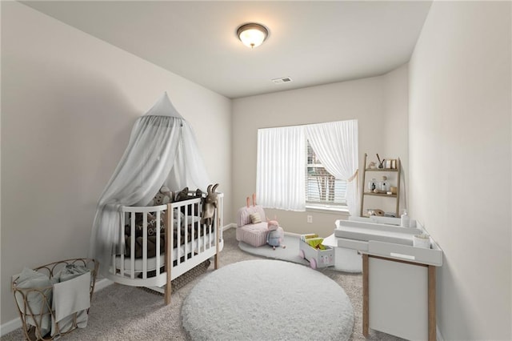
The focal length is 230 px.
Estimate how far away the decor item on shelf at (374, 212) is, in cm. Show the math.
Endpoints: (367, 212), (385, 212)
Real size ~ 25.2 cm
Size in the image = 385 - 367 = 18 px
Distance from the camera = focal length * real size / size in the image = 230 * 25.2 / 18 = 322.0 cm
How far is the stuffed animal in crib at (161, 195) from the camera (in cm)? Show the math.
Endpoints: (152, 199), (173, 199)
Real size ~ 24.0 cm
Size in the image = 173 - 152 = 21 px
Distance from the camera = focal length * real size / size in the image = 230 * 24.0 / 21 = 262.9 cm
